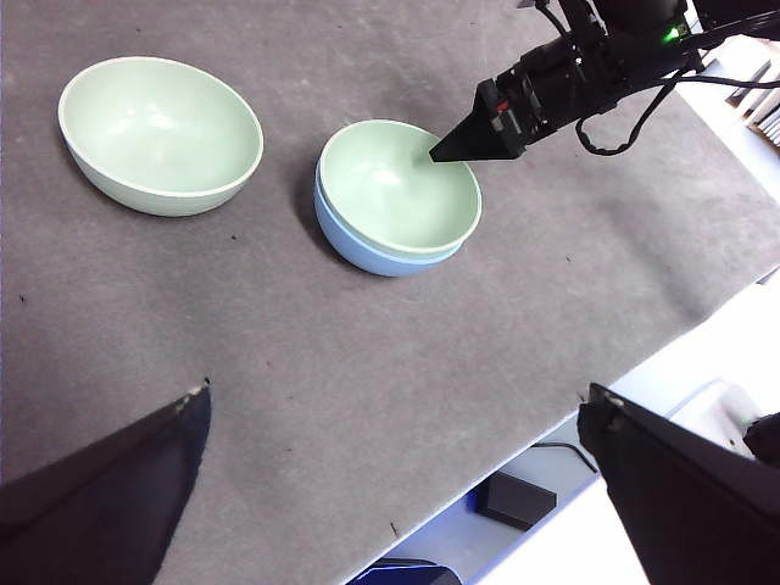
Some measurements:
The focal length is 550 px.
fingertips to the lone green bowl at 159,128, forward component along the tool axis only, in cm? For the fingertips to be even with the lone green bowl at 159,128, the arm must advance 36.1 cm.
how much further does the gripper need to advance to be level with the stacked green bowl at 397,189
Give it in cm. For the fingertips to be even with the stacked green bowl at 397,189, the arm must advance 40.9 cm.
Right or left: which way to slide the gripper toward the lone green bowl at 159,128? In this image, the lone green bowl at 159,128 sits on the gripper's left.
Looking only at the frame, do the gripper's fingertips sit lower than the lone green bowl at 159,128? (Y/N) Y.
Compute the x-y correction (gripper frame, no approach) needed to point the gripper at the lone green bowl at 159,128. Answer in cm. In the gripper's own frame, pointing the fingers straight at the lone green bowl at 159,128 calls for a shift of 19.7 cm to the left and 3.9 cm up.
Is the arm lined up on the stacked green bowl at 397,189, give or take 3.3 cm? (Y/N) Y
